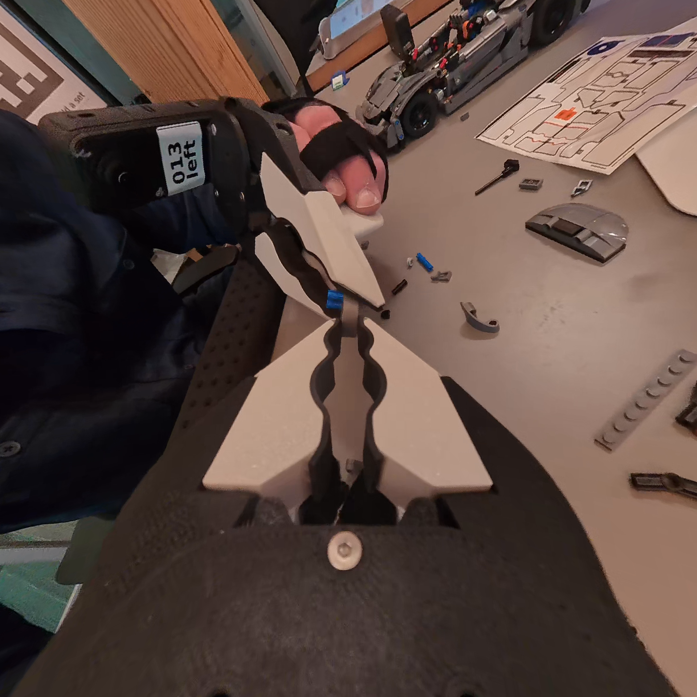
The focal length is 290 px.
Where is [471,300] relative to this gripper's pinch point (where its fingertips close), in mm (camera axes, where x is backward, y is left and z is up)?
(-75, -95, 23)

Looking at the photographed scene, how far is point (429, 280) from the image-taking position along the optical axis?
25.7cm

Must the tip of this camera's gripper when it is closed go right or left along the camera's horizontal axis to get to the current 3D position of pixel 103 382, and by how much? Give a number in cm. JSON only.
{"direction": "left", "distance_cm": 26.5}

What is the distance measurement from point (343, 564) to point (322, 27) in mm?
964

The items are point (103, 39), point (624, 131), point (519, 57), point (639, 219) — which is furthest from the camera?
point (103, 39)

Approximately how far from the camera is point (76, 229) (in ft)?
1.020

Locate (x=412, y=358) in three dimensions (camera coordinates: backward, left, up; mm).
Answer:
(-103, -23, -4)

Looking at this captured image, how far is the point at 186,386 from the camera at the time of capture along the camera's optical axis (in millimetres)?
366

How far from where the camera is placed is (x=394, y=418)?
80 millimetres

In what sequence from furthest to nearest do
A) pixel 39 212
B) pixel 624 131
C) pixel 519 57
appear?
pixel 519 57, pixel 39 212, pixel 624 131

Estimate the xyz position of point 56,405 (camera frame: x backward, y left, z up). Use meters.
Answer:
(-0.275, 0.274, -0.053)

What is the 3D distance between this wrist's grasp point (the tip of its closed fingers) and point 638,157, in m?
0.253

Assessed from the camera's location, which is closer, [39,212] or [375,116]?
[39,212]

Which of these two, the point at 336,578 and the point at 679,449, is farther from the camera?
the point at 679,449

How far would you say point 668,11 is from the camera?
272 mm

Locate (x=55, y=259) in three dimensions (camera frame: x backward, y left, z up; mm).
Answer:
(-286, 286, 87)

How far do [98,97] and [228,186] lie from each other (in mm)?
814

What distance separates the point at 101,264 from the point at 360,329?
1.139ft

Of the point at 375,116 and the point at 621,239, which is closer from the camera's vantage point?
the point at 621,239

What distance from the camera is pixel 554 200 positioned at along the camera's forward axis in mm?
234

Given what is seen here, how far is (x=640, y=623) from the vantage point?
118 mm

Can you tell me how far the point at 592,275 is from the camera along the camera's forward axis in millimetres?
192

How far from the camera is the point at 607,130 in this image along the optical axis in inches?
9.11

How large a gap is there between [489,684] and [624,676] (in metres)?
0.018

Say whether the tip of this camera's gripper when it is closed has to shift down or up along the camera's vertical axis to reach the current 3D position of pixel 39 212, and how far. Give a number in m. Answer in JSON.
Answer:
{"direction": "up", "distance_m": 0.119}

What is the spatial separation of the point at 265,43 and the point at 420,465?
5.001 meters

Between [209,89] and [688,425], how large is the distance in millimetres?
884
